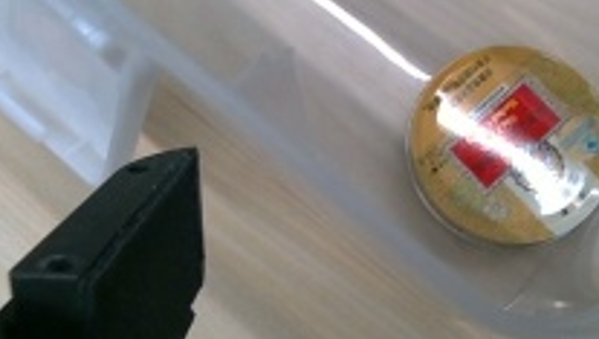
- Using depth, how far is pixel (x=241, y=76) from pixel (x=363, y=233)? [centimetres] Tell me briefly.
- Roughly 7.7 centimeters in a straight line.
- What's the camera depth reading for pixel (x=397, y=137)? [centimetres] Tell me briefly.
- About 23.7 centimeters from the camera.
- I'd like to know the distance between pixel (x=342, y=314) and pixel (x=68, y=250). [centimetres] Tell me briefly.
- Approximately 16.2 centimeters.
- please estimate depth for pixel (x=588, y=328)
[centimetres] Answer in a sentence.
- Pixel (x=588, y=328) sits about 21.5 centimeters away.
